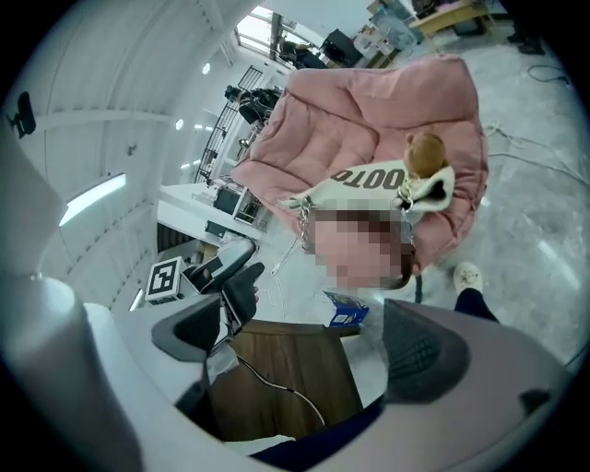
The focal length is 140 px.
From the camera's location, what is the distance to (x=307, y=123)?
0.50 m

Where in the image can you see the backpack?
(372, 179)

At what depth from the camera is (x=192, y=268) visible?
0.573ft

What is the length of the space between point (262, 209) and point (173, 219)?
7.609ft

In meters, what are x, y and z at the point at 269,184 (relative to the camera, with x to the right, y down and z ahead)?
(-0.098, -0.177, 0.490)

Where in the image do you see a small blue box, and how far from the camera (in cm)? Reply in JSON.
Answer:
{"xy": [346, 312], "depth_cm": 54.2}

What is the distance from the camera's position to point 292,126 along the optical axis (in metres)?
0.51

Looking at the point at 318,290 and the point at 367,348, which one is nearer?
the point at 367,348

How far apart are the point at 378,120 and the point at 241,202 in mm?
2753

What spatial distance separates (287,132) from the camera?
20.20 inches

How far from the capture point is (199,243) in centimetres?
326.5

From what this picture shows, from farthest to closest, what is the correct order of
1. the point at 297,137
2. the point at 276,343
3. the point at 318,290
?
the point at 318,290, the point at 297,137, the point at 276,343

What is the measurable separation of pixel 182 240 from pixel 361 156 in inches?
212.89

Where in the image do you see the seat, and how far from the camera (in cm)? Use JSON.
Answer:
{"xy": [369, 112], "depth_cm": 37.1}

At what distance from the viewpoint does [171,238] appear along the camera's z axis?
11.475ft

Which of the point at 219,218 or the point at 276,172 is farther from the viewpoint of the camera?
the point at 219,218

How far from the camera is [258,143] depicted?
54.3cm

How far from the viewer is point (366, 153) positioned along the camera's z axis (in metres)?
0.46

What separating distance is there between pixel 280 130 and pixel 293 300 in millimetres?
1338

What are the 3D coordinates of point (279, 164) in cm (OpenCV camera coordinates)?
(-7.1, -29.2, 55.6)
